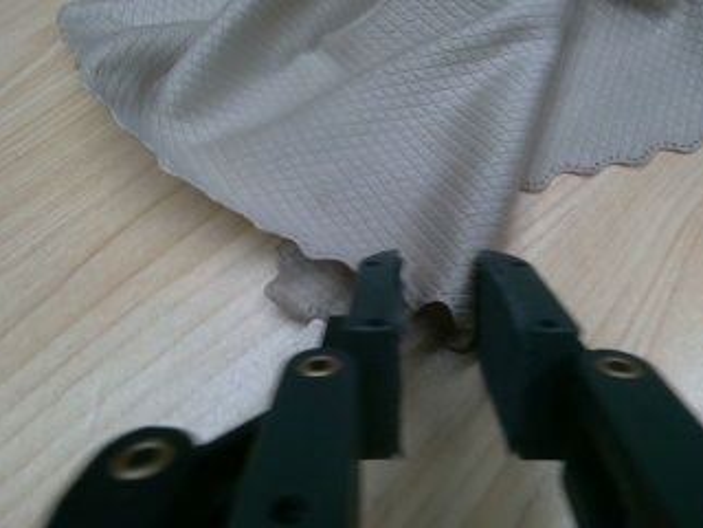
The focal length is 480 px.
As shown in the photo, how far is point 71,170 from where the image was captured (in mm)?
151

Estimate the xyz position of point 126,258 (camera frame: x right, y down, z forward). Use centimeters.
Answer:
(-6.0, -0.1, 13.4)

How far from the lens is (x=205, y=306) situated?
0.124 m

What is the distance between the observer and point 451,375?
4.20 inches

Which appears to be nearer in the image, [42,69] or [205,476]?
[205,476]

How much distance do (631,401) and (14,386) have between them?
0.135m

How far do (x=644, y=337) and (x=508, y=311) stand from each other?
1.99 inches

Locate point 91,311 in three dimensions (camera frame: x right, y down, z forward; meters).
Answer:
(-0.067, 0.012, 0.129)

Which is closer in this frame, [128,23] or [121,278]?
[121,278]

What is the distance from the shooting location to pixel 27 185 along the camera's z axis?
15.1 cm

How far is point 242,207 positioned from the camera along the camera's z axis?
11.0cm

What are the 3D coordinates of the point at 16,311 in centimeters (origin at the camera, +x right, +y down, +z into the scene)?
(-8.7, 1.2, 13.2)

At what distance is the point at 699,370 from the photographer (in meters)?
0.098

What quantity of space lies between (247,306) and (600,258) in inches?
3.49

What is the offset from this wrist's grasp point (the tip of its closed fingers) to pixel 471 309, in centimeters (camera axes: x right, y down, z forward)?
(0.5, 0.2, -1.7)

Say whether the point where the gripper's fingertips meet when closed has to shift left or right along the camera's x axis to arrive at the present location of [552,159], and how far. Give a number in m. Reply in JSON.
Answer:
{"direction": "right", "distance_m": 0.035}

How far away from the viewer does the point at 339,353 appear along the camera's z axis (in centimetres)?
7.2

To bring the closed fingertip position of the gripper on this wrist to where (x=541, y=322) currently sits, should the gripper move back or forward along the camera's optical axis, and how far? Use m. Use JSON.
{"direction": "back", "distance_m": 0.042}

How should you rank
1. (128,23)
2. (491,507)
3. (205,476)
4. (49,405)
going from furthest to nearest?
(128,23) > (49,405) > (491,507) > (205,476)

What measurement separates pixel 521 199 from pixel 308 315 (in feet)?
0.206

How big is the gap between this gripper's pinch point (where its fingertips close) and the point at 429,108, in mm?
49

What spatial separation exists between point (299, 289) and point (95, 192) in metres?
0.080

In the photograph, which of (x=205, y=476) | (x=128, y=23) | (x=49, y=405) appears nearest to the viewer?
(x=205, y=476)

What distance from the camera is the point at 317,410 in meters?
0.061

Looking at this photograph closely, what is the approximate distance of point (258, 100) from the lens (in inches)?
5.46

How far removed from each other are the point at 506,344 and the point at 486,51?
0.087m

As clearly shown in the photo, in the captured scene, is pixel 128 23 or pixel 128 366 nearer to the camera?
pixel 128 366
